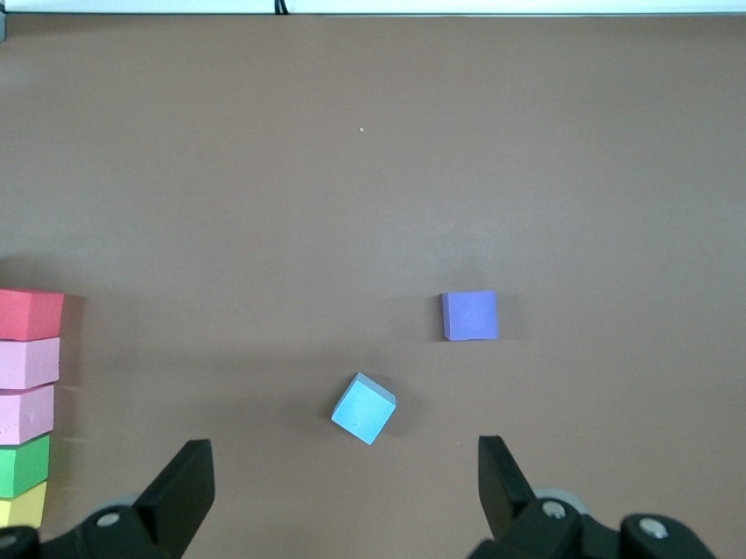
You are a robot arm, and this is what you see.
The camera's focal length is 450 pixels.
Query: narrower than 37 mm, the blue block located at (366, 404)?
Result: No
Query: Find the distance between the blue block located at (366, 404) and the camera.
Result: From the viewpoint of this photo, the blue block located at (366, 404) is 56.1 cm away.
